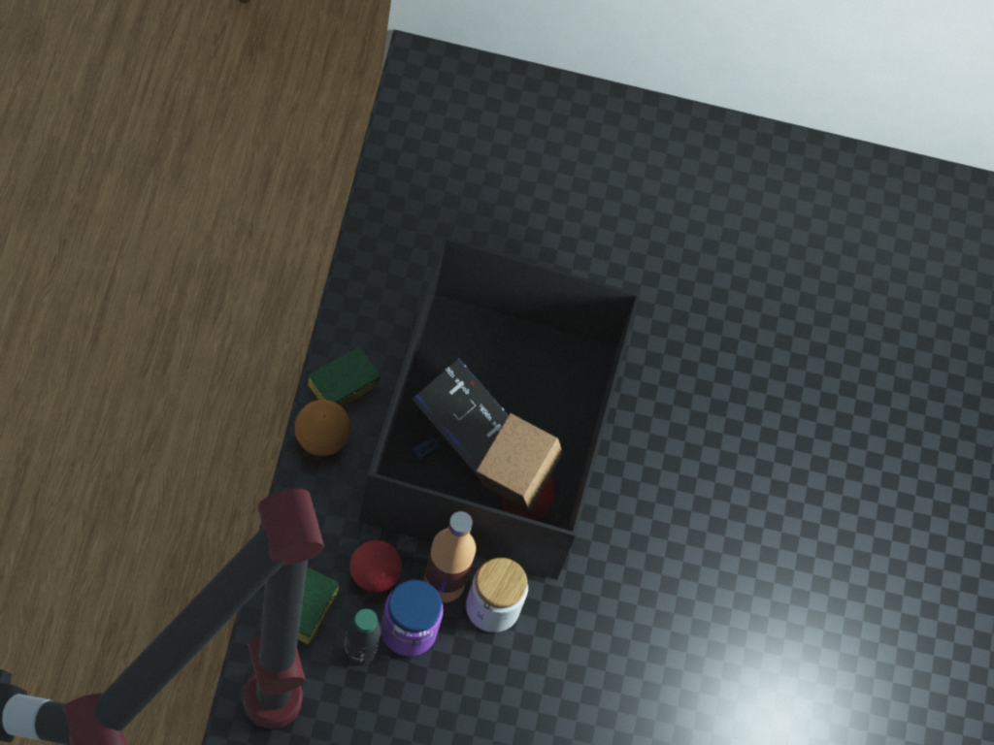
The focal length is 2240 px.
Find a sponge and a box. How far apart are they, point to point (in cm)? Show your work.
Sponge: pixel (345, 378), depth ≈ 330.6 cm
Box: pixel (519, 462), depth ≈ 313.1 cm
Difference in the image plane ≈ 28.2 cm
Depth difference = 330.6 − 313.1 = 17.5 cm
Distance = √(difference in the image plane² + depth difference²) = √(28.2² + 17.5²) = 33.2 cm
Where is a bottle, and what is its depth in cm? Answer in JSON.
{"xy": [362, 637], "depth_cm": 306.2}
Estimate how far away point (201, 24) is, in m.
4.689
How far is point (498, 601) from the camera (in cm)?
310.1
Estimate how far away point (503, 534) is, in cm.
315.3
